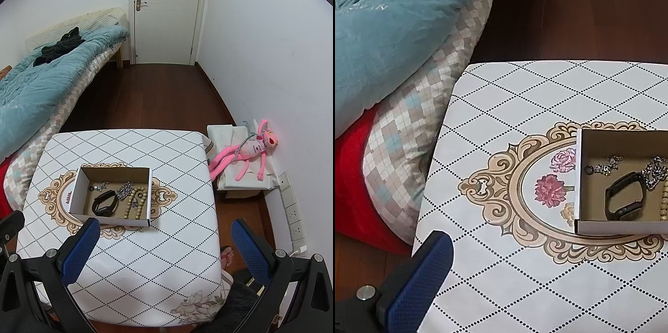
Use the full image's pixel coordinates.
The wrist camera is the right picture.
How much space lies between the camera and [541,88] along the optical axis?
1.526ft

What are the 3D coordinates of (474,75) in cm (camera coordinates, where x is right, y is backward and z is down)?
(-5.5, -51.6, -17.1)

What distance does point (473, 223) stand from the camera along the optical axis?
15.29 inches

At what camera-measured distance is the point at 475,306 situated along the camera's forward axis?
13.29 inches

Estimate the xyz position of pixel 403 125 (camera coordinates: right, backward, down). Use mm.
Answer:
(-175, -472, -69)

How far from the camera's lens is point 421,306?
3.37 inches

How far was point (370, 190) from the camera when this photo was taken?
1.447 feet

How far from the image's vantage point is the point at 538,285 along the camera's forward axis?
33.1 cm

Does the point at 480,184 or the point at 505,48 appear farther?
the point at 505,48

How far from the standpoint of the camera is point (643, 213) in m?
0.333

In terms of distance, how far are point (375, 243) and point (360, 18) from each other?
1.477 feet

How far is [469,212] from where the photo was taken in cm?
39.8

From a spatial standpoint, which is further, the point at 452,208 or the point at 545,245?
the point at 452,208

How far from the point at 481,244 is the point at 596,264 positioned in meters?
0.153

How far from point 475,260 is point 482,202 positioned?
82mm

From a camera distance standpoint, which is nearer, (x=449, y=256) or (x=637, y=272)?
(x=449, y=256)

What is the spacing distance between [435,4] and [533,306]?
546 millimetres

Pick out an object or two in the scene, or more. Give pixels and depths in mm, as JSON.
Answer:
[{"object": "box", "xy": [649, 187], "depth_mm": 341}]
